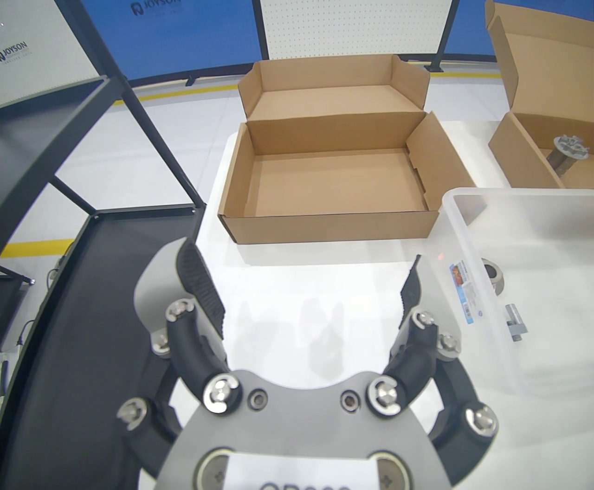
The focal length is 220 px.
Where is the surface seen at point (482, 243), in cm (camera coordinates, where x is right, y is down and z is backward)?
(25.7, -0.3, -29.0)

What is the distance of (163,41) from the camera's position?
1491 mm

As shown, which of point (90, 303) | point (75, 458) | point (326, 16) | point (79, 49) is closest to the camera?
point (75, 458)

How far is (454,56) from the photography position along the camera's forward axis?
1556 mm

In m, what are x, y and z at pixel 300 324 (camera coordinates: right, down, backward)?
(0.009, 0.092, -0.260)

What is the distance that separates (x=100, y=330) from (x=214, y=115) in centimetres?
154.1

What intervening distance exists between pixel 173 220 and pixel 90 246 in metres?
0.25

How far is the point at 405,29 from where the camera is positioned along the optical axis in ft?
3.92

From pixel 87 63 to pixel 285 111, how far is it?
7.137 ft

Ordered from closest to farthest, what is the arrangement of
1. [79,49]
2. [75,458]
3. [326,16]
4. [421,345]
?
[421,345]
[75,458]
[326,16]
[79,49]

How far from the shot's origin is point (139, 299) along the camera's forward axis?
0.09 meters

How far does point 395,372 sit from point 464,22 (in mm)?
2389

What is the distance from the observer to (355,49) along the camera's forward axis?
1.27 meters

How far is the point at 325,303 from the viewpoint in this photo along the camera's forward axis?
0.27 meters

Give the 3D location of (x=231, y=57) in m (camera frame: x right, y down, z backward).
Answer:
(-0.471, -1.440, -1.625)

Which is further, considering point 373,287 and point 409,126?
point 409,126

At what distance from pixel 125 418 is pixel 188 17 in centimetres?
219.1

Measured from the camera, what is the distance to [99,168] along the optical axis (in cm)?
131.2

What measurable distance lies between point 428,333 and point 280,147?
398 mm

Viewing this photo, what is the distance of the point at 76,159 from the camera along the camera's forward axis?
1.39m

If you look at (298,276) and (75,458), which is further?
(75,458)

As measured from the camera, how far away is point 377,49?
127.3cm

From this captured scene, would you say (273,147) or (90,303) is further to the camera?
(90,303)
